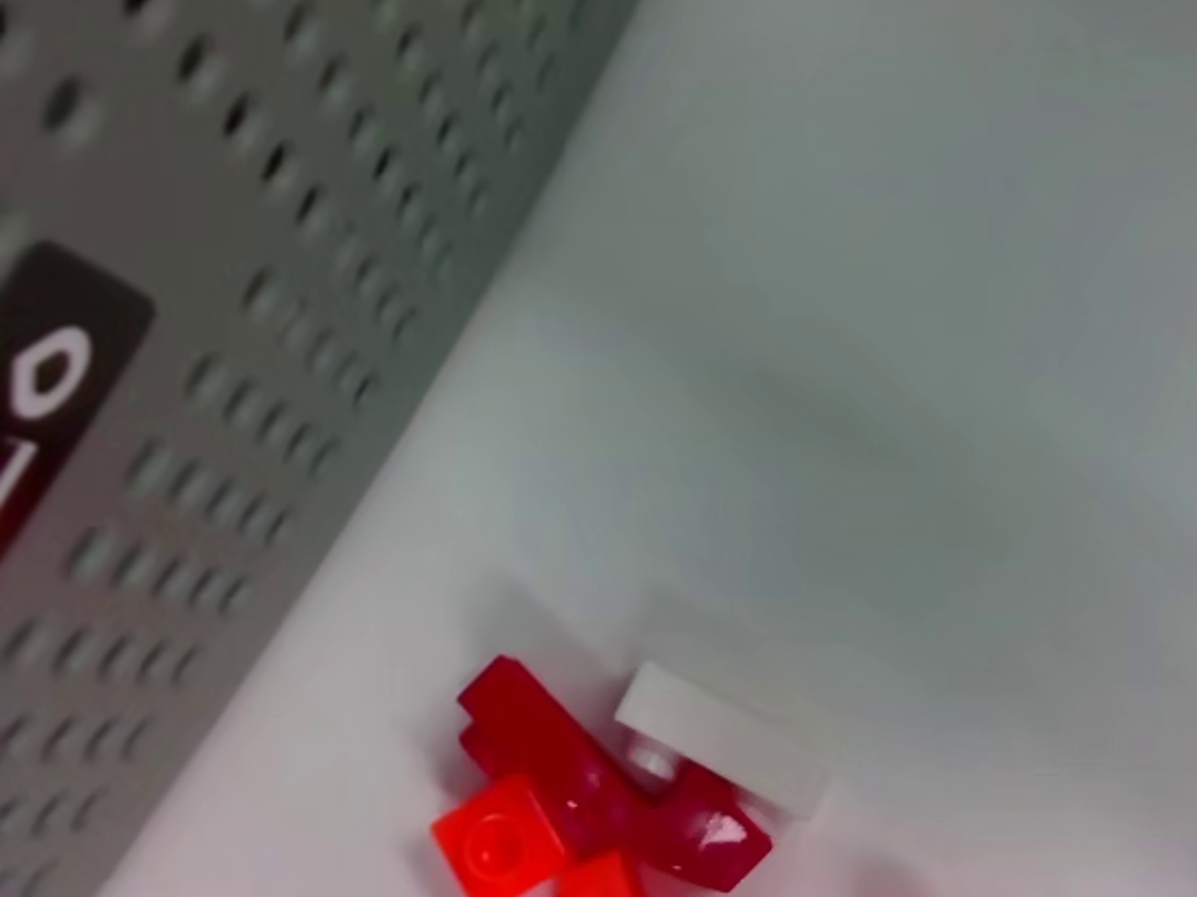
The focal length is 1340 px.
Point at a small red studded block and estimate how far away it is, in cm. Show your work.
Pixel: (501, 849)
Edges: (474, 797), (526, 889)
Apparent span = √((526 - 474)² + (889 - 797)²) = 106 px
Physical span ≈ 1.5 cm
Depth = focal length · physical span / apparent span = 1340 · 1.5 / 106 = 19.0 cm
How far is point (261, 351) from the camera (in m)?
0.14
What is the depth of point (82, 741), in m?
0.15
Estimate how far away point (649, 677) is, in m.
0.19
